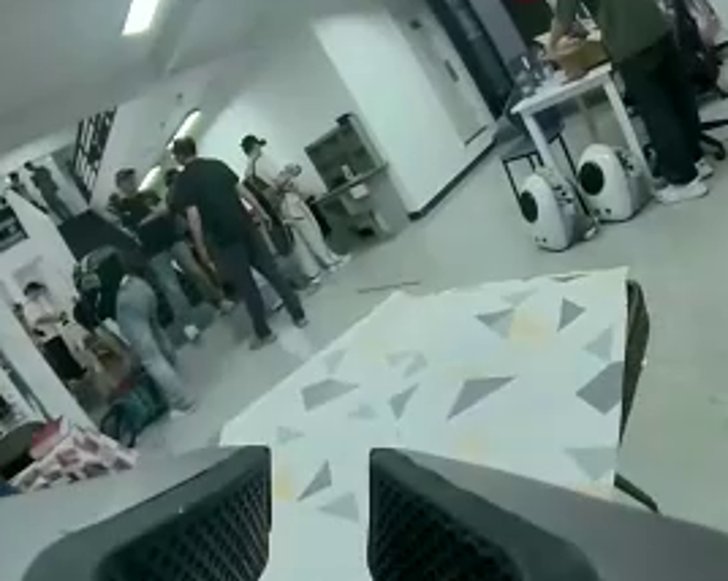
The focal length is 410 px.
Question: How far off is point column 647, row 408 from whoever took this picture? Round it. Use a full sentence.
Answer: In camera coordinates, point column 647, row 408 has a depth of 4 ft.

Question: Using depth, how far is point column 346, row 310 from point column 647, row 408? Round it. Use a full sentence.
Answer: From point column 346, row 310 to point column 647, row 408 it is 8 ft.

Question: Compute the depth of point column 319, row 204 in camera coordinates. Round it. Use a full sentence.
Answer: Point column 319, row 204 is at a depth of 16 ft.

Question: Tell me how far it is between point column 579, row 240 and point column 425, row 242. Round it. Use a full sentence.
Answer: As the crow flies, point column 579, row 240 to point column 425, row 242 is 5 ft.

